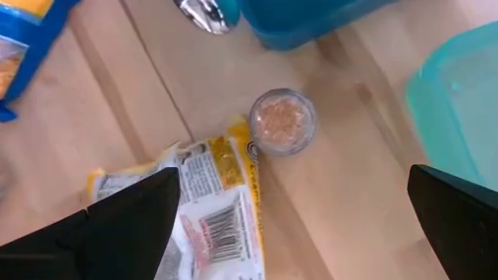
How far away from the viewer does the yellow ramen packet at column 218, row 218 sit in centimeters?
~18.6 cm
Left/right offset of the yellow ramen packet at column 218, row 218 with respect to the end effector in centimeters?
Left: 4.2 cm
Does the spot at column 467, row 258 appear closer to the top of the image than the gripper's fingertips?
No
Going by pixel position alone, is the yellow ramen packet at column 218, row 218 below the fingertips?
Yes
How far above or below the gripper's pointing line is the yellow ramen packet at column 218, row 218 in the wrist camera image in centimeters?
Down: 5.8 cm
